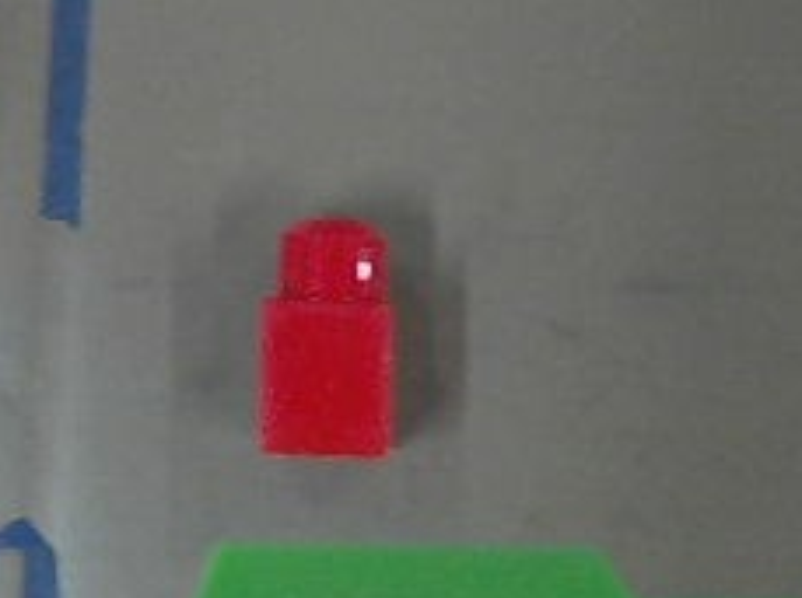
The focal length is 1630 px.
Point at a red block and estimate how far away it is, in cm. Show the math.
Location: (330, 323)
Edges: (327, 218), (327, 452)
Size in pixels = 452 - 218 = 234 px
True size ≈ 5.9 cm
Depth = focal length · true size / size in pixels = 1630 · 5.9 / 234 = 41.1 cm
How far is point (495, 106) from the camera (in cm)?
40.9
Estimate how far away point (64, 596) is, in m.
0.419
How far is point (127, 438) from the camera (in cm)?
41.7
